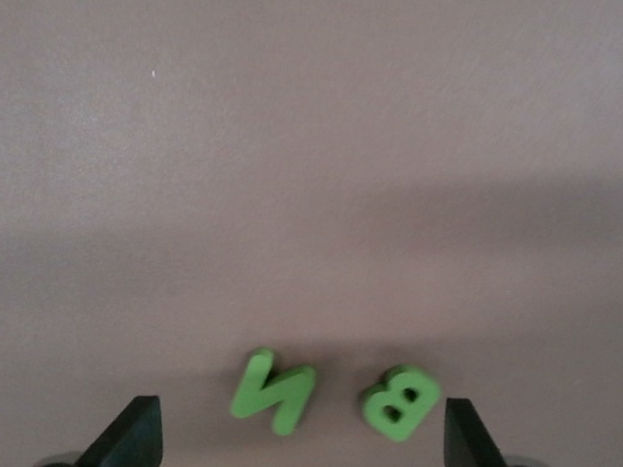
Q1. Side offset from my fingertips to the green letter at (288, 390)? In millimetres, please. Digits only. Positive means right.
A1. -10

Q2. The green letter at (288, 390): still ahead of the fingertips after they advance 34 millimetres in the direction they face?
A2. yes

